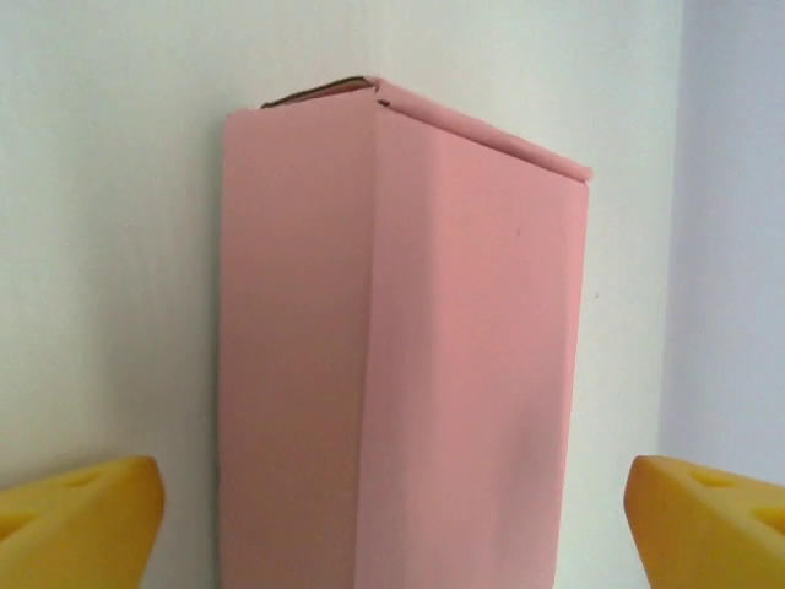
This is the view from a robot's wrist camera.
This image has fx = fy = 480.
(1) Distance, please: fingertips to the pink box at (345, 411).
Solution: 0.020 m
